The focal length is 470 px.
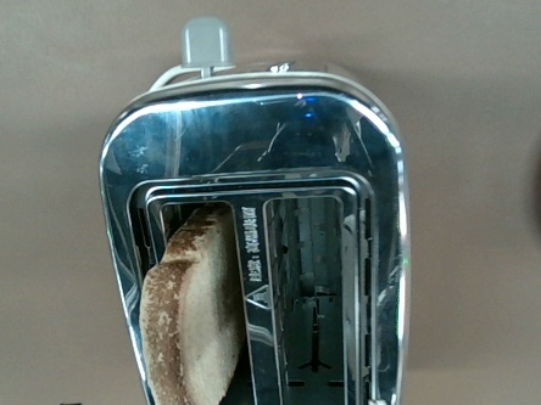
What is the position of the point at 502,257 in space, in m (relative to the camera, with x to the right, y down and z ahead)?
(0.204, 0.049, 0.417)

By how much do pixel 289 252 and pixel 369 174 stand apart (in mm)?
80

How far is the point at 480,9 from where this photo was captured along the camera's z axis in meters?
0.359

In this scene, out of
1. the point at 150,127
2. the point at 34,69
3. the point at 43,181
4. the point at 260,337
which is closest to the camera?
the point at 150,127

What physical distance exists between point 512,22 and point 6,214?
1.522 feet

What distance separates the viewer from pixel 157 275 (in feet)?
0.697

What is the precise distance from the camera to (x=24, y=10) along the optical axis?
0.386m

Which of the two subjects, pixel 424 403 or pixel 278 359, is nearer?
pixel 278 359

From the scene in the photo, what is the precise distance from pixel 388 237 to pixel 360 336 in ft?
0.191

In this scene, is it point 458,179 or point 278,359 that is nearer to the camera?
point 278,359

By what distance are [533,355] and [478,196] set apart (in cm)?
17.4

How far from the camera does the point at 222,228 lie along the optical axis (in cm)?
25.2

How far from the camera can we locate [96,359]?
0.492 m

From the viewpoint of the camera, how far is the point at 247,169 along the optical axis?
220mm

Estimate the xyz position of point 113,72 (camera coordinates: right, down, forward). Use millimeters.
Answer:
(-130, -108, 395)

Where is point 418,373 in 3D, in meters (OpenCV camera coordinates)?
(0.148, 0.171, 0.463)

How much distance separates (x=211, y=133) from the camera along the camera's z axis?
0.217m

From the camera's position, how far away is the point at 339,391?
280 mm

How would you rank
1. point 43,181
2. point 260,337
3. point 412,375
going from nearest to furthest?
1. point 260,337
2. point 43,181
3. point 412,375

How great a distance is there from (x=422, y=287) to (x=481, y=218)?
8.1cm

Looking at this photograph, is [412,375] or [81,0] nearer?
[81,0]

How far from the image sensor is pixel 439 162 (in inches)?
15.60

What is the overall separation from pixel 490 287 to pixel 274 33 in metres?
0.291
